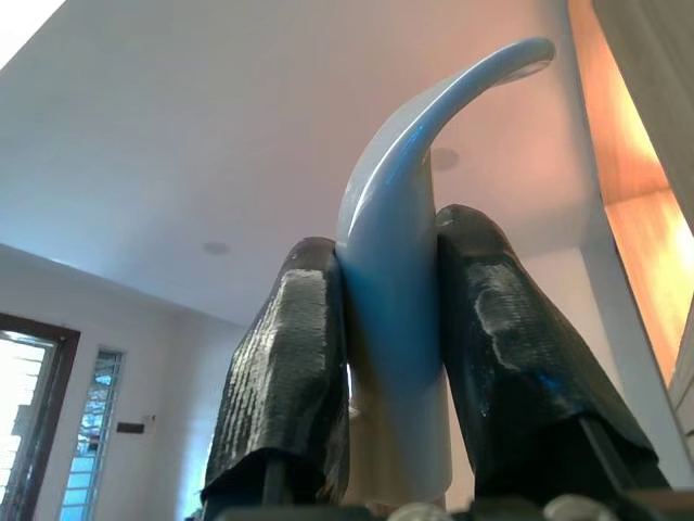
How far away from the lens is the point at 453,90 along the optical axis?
73mm

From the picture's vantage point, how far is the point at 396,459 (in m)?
0.089

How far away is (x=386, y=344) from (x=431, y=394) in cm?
1.5

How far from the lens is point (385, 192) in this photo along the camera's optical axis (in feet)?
0.249

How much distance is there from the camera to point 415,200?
0.077 meters

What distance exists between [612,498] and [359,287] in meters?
0.058

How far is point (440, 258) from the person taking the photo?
0.265 feet

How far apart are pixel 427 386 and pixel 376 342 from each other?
0.55 inches

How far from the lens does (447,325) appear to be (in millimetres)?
77

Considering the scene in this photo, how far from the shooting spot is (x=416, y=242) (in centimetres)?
7.9

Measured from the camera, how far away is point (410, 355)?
0.082 metres

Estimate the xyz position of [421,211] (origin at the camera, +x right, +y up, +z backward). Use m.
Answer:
(0.013, 0.008, -0.078)

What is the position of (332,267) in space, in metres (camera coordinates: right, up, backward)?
(-0.002, -0.002, -0.076)

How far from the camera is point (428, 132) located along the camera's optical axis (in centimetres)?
7.4

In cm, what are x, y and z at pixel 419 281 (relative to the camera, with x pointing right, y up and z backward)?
(1.3, -0.5, -8.0)
